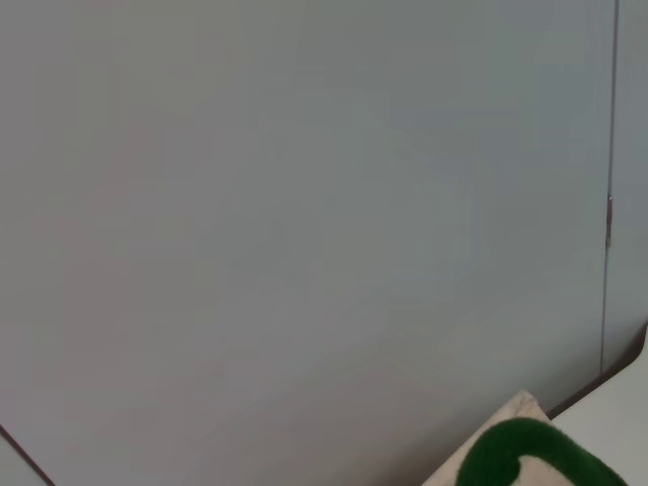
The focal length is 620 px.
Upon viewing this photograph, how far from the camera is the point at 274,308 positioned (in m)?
0.336

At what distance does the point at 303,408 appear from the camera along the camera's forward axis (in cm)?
38.2

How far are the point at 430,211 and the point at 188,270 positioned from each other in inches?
5.91

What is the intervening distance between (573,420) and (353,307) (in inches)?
9.62

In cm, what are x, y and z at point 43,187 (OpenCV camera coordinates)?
(-11.0, -2.3, 25.0)

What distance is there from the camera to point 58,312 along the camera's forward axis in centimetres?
27.5

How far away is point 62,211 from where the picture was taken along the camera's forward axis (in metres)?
0.258

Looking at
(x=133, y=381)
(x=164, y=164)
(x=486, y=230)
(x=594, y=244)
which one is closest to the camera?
(x=164, y=164)

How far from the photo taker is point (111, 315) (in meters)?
0.289

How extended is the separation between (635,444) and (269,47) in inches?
15.70

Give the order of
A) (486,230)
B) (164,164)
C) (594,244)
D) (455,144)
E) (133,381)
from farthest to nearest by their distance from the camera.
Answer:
1. (594,244)
2. (486,230)
3. (455,144)
4. (133,381)
5. (164,164)

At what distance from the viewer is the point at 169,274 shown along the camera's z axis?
29.6cm

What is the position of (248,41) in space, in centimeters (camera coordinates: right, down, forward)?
(-3.0, -8.9, 27.0)

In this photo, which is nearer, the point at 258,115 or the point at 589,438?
the point at 258,115

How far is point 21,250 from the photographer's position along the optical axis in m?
0.256

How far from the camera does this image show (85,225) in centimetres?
26.5

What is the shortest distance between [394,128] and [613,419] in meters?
0.318

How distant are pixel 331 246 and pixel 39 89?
0.543 ft

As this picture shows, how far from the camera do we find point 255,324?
334 mm

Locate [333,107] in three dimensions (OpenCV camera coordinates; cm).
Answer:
(0.8, -6.8, 30.5)

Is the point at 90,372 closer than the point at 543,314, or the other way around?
the point at 90,372

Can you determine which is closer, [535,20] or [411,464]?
[535,20]

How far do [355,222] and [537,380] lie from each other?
0.261m
